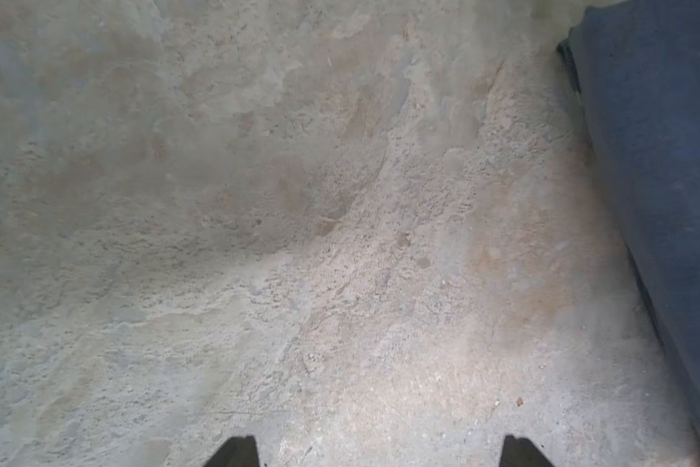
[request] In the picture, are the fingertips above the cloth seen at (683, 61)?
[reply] no
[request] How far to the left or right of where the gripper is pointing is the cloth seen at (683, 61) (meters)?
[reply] 0.116 right
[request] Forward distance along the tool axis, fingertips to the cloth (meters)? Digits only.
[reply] 0.105
